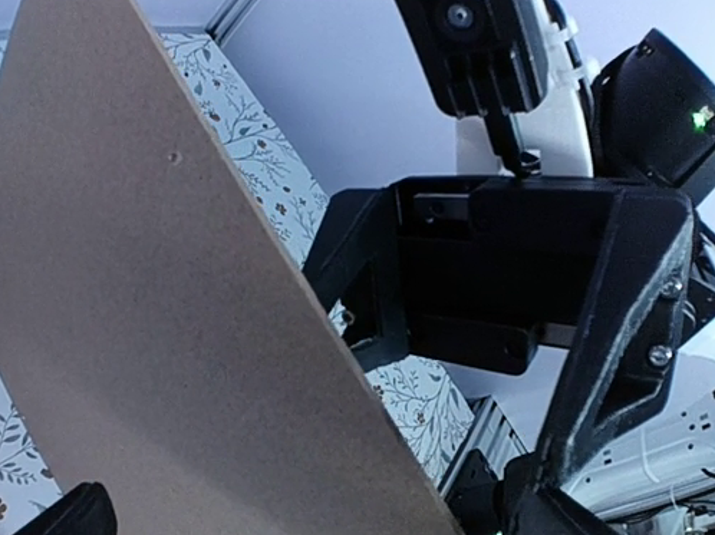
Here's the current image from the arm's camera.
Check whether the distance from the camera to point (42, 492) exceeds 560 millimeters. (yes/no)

No

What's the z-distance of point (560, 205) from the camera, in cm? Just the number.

14

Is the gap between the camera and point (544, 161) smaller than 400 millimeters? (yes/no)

Yes

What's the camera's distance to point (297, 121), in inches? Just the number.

28

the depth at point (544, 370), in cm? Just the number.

68

